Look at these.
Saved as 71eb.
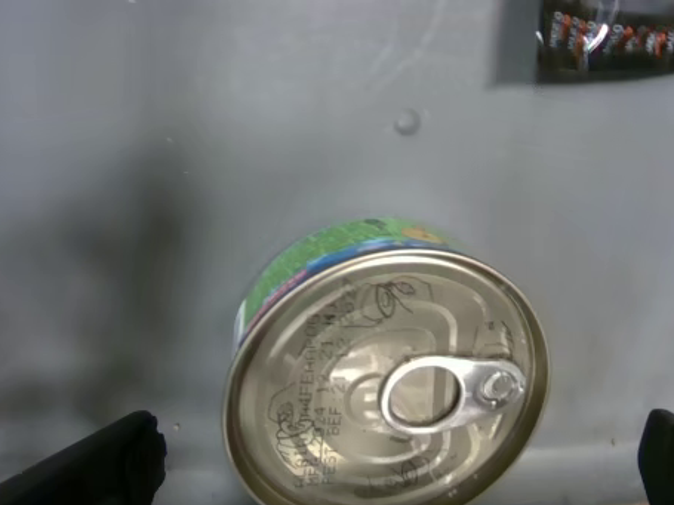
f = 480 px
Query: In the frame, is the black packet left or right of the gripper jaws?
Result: right
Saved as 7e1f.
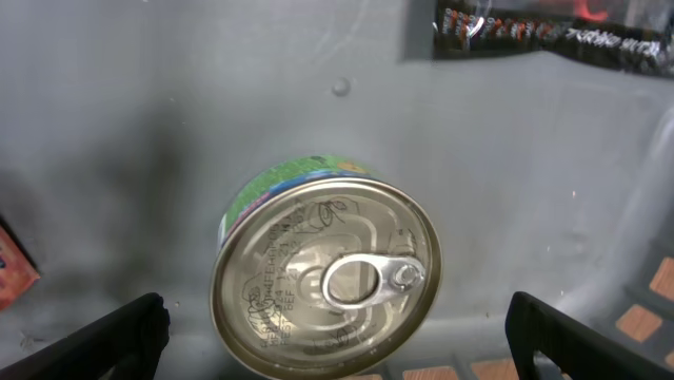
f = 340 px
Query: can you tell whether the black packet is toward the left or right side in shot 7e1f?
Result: right
